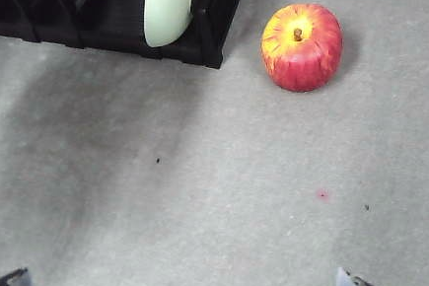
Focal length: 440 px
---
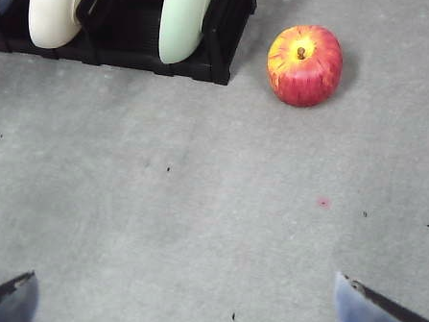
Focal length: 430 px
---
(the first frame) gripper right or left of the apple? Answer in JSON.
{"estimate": "left"}
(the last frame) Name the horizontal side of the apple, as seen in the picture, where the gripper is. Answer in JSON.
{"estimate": "left"}
